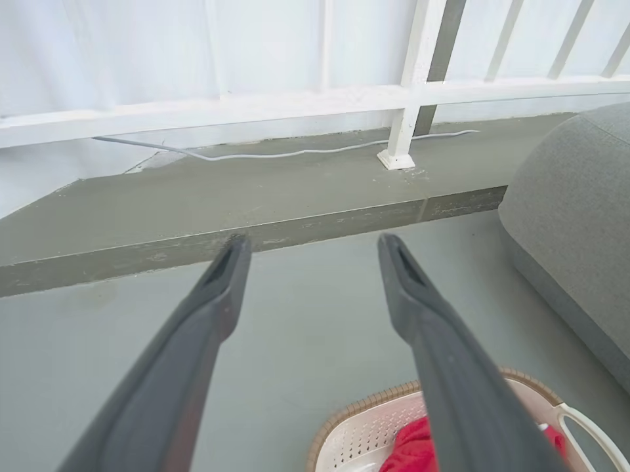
Q1. How far is the white railing located at 304,101 from where the picture was taken? Use m. A rough figure will do. Answer in JSON.
A1. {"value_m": 0.60}

Q2. How distant is the white railing located at 304,101 from the raised step located at 179,217? Use m. A rough figure will do. Answer in JSON.
A2. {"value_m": 0.33}

Q3. Report the depth value at the spot at 504,96. Use m. A rough figure will do. Answer in JSON.
A3. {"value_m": 0.73}

Q4. Tell me which of the spot at 517,360 and the raised step located at 179,217 sits nearer to the lens. Answer in JSON.
A4. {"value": "spot at 517,360"}

Q5. Which is closer to the camera if you compare the spot at 415,416 and the spot at 486,115? Answer in JSON.
A5. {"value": "spot at 415,416"}

Q6. What is the depth value of the spot at 541,281? Use m. A rough figure will do. Answer in JSON.
A6. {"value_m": 0.54}

Q7. Which is further off, the spot at 562,112 or the spot at 275,301? Answer in JSON.
A7. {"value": "spot at 562,112"}

